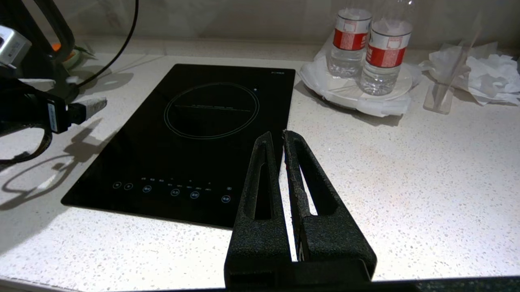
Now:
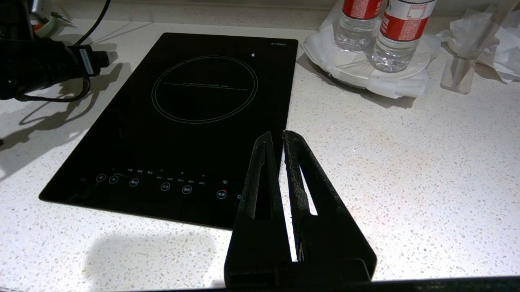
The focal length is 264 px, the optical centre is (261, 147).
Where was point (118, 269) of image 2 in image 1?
[131, 263]
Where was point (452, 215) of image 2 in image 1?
[436, 217]
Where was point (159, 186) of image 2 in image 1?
[169, 192]
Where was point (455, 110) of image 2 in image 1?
[437, 128]
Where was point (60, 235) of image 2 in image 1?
[79, 234]
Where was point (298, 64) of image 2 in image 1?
[295, 89]
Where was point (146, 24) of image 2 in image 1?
[159, 57]
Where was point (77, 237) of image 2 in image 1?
[94, 236]
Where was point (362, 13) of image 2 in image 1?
[349, 45]
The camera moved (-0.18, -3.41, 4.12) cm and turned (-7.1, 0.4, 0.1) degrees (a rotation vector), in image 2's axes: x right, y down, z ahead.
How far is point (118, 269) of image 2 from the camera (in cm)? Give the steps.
Same point in image 1: (131, 263)
Lens distortion: small
With the camera's turn undone = (131, 263) rotated by (7.1, -0.4, -0.1) degrees = (135, 226)
Parallax in y = 226 − 269 = -43 px
Pixels from centre = 226 − 147 = 79 px
Depth = (focal length × move down − pixels from centre × move ahead) ÷ parallax = (264 × (-3.41) − 79 × 4.12) ÷ (-43) = (-900.24 − 325.48) ÷ (-43) = -1225.72 ÷ (-43) = 28.5 cm
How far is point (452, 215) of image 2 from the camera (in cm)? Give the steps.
Same point in image 1: (436, 217)
Lens distortion: small
With the camera's turn undone = (436, 217) rotated by (7.1, -0.4, -0.1) degrees = (429, 182)
Parallax in y = 182 − 215 = -33 px
Pixels from centre = 182 − 147 = 35 px
Depth = (focal length × move down − pixels from centre × move ahead) ÷ parallax = (264 × (-3.41) − 35 × 4.12) ÷ (-33) = (-900.24 − 144.2) ÷ (-33) = -1044.44 ÷ (-33) = 31.6 cm
